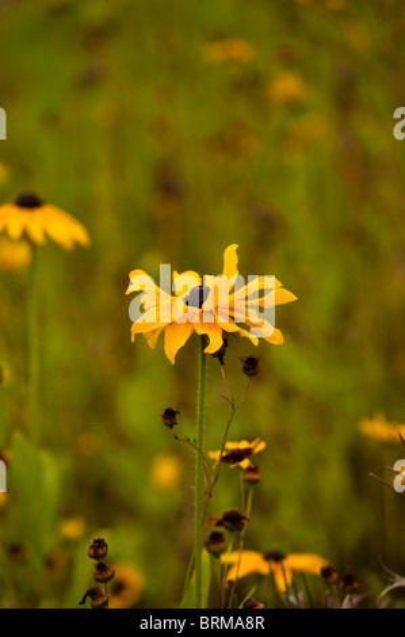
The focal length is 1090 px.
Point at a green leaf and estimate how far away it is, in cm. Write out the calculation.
Position in the image: (205, 586)
Endpoints: (190, 607), (209, 556)
Size in the image = sqrt((209 - 190)^2 + (607 - 556)^2) = 54 px
Real size: about 2.8 cm
Distance from the camera = focal length * real size / size in the image = 1090 * 2.8 / 54 = 56.5 cm
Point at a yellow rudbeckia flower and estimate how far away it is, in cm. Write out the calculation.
Position in the image: (206, 308)
Endpoints: (134, 320), (295, 298)
Size in the image = sqrt((295 - 134)^2 + (320 - 298)^2) = 162 px
Real size: about 7.7 cm
Distance from the camera = focal length * real size / size in the image = 1090 * 7.7 / 162 = 51.8 cm
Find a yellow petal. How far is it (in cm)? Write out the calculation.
Position in the image: (306, 563)
Endpoints: (285, 560), (328, 564)
Size in the image = sqrt((328 - 285)^2 + (564 - 560)^2) = 43 px
Real size: about 2.6 cm
Distance from the camera = focal length * real size / size in the image = 1090 * 2.6 / 43 = 65.9 cm
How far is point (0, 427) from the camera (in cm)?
76.6
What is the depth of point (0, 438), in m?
0.77
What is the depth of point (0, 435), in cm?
77.2
